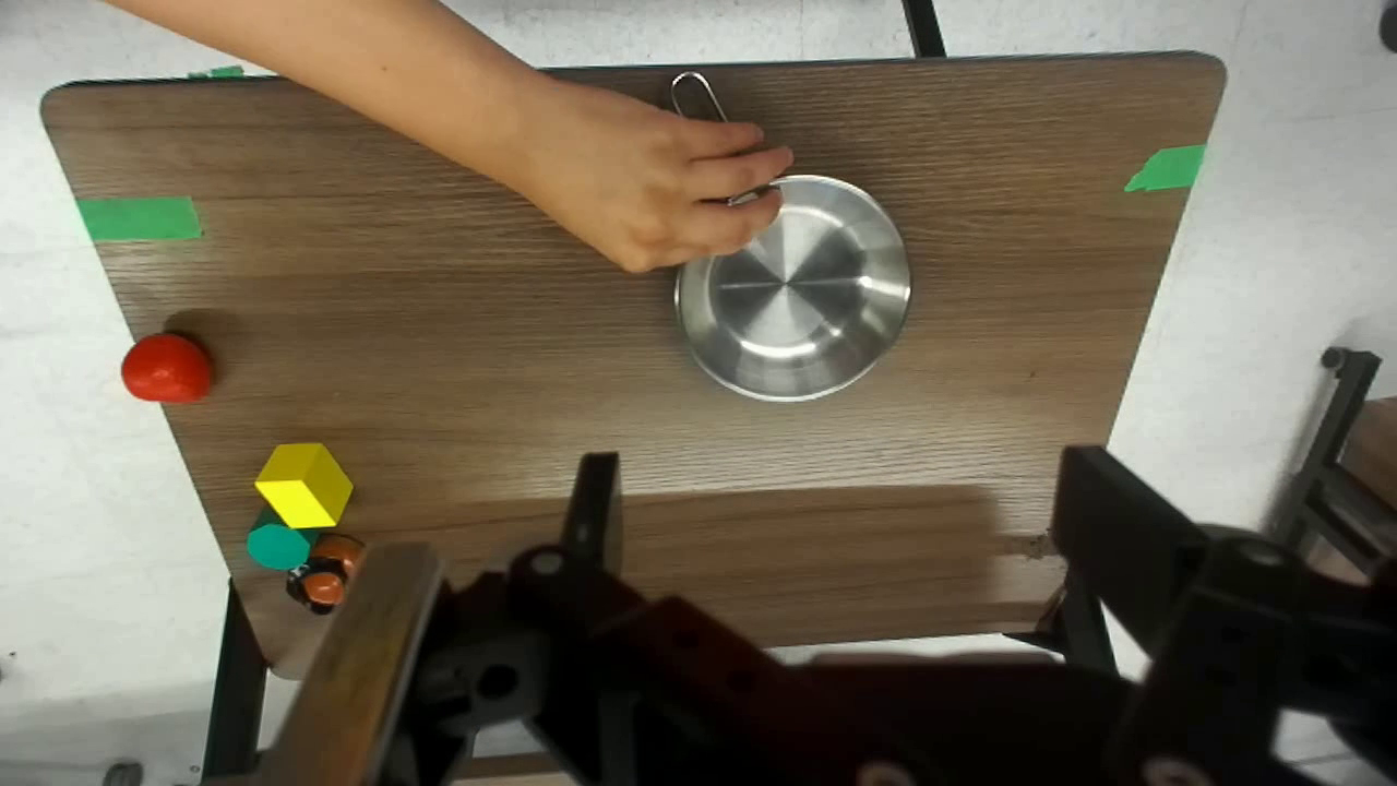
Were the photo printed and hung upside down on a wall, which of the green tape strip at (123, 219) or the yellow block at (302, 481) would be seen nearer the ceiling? the yellow block
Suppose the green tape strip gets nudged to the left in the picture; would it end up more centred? no
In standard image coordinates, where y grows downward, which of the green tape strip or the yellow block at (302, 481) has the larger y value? the yellow block
